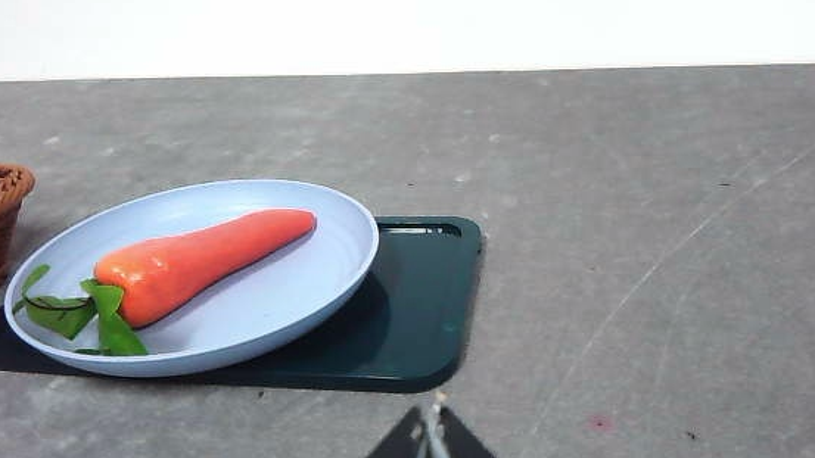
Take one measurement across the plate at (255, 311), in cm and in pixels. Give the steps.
True size: about 19.2 cm
Edge pixels: (7, 316), (378, 241)
Apparent size = sqrt((378 - 7)^2 + (316 - 241)^2) = 379 px
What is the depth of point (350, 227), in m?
0.42
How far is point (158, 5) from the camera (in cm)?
77.1
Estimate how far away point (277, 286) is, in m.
0.39
